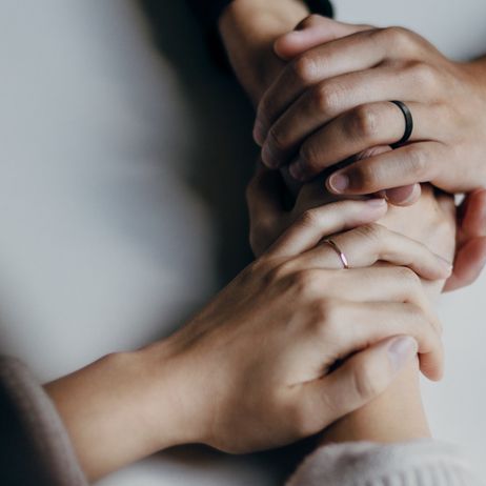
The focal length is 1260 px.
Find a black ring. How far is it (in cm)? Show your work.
Pixel: (407, 123)
Endpoints: (400, 145), (404, 103)
Span in pixels = √((404 - 400)² + (145 - 103)²) = 42 px
Actual span ≈ 2.0 cm
Distance from the camera = focal length · actual span / span in pixels = 1260 · 2.0 / 42 = 60.0 cm
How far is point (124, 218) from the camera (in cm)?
60.3
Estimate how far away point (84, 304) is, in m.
0.571
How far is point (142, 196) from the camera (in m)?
0.614
